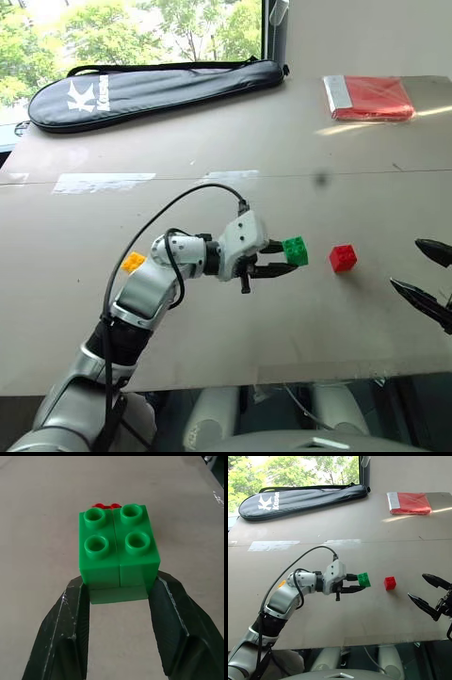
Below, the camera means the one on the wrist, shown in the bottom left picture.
how wide is the green cube @ <114, 551>, more than 2 cm? Format: JSON
=> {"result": true}
Guess the length of the green cube @ <114, 551>. In cm, please. Format: JSON
=> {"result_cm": 5.1}
